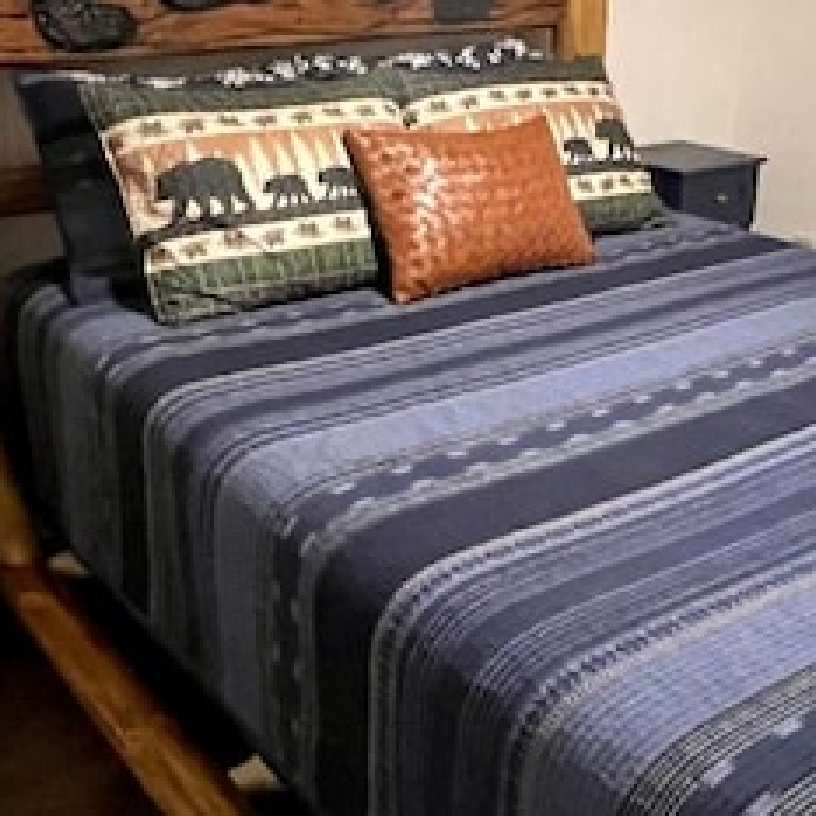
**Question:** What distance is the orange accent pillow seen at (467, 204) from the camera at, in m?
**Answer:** About 2.362 m

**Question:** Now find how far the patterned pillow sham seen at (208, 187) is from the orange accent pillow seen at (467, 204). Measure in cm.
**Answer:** About 43.8 cm

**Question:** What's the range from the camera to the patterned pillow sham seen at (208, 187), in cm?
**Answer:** About 222.2 cm

